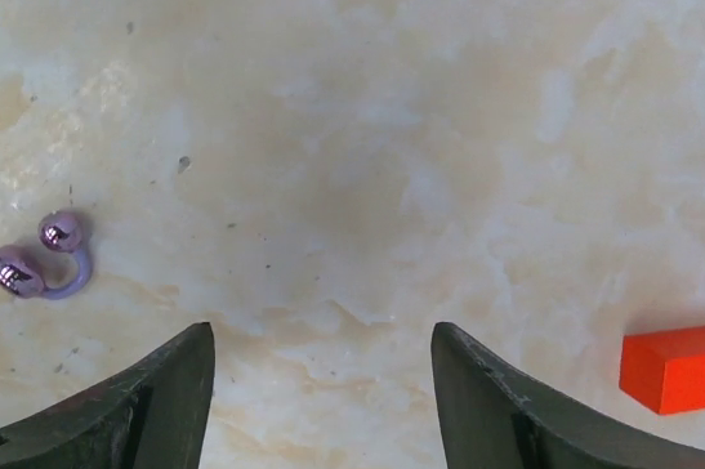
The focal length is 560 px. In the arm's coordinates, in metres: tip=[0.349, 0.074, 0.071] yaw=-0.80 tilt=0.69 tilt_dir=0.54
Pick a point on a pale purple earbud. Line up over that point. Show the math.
Pale purple earbud: at (13, 266)
Going straight down, the gripper lands at: (296, 284)
Gap right in the image ≈ -0.088 m
Gap up in the image ≈ 0.013 m
Image right, in the arm's axes = (cos(yaw), sin(yaw)) = (cos(-0.80), sin(-0.80)) = (0.697, -0.717)
Image up, in the arm's axes = (-sin(yaw), cos(yaw)) = (0.717, 0.697)
Move = gap right * image right + gap up * image up = -0.088 * (0.697, -0.717) + 0.013 * (0.717, 0.697) = (-0.052, 0.072) m
New position = tip + move = (0.349, 0.074) + (-0.052, 0.072) = (0.297, 0.146) m
Distance to move = sqrt((-0.052)^2 + 0.072^2) = 0.089 m
Already lined up (within 0.02 m)? 0.089 >= 0.02, so no
